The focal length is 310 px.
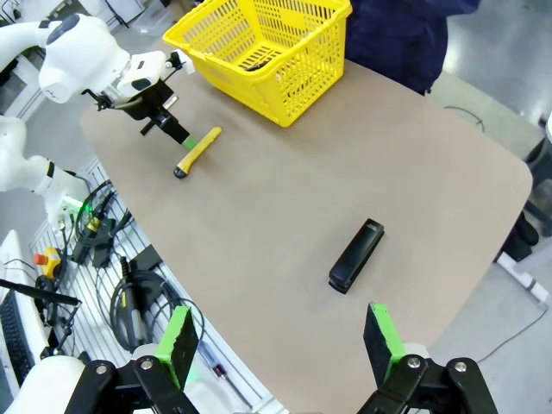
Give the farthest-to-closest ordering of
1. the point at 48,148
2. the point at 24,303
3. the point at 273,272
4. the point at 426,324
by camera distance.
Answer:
the point at 48,148
the point at 24,303
the point at 273,272
the point at 426,324

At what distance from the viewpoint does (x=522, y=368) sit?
0.78m

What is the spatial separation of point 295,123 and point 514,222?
0.46 metres

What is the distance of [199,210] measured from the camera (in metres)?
0.66

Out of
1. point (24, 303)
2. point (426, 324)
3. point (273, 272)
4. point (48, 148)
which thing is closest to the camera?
point (426, 324)

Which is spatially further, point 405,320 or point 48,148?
point 48,148

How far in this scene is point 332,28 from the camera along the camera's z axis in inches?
18.69

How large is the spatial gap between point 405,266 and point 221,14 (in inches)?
26.84

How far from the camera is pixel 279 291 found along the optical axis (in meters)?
0.52

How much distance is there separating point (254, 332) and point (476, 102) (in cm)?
161.8

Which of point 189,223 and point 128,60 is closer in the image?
point 128,60

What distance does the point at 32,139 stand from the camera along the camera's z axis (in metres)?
2.87

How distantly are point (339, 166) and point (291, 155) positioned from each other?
0.343 ft

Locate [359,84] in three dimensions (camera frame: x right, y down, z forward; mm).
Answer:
(185, -276, 597)

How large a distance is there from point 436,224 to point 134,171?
746 mm

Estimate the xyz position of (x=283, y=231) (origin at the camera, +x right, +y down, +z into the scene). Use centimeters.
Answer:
(2.3, 2.6, 56.0)

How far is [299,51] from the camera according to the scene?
0.46 meters

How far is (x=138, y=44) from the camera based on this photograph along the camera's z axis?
262.7cm

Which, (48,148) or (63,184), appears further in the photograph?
(48,148)

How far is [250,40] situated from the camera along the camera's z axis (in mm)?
718

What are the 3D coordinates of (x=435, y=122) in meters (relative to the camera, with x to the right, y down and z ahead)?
(0.299, -0.172, 0.501)

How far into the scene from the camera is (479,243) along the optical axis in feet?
1.33

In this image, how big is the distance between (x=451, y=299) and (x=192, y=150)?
58.0 cm
